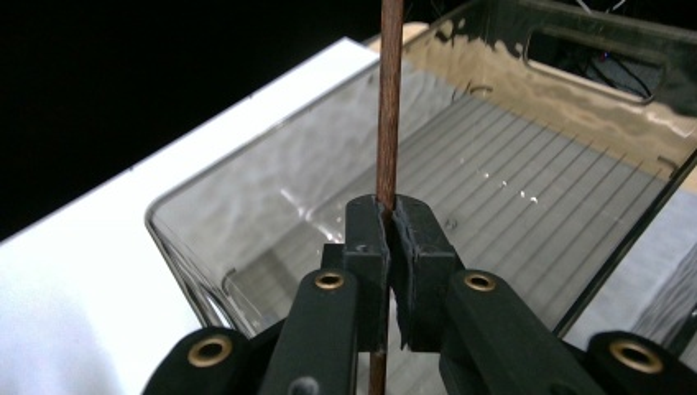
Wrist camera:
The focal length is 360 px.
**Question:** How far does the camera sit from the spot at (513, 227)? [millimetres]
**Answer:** 208 millimetres

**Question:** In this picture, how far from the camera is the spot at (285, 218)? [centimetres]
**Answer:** 23.0 centimetres

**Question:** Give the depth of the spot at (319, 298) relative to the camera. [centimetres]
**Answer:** 6.5 centimetres

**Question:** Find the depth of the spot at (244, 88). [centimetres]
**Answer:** 64.6 centimetres

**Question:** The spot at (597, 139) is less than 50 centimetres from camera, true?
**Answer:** yes

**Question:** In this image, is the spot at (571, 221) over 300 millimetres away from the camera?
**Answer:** no

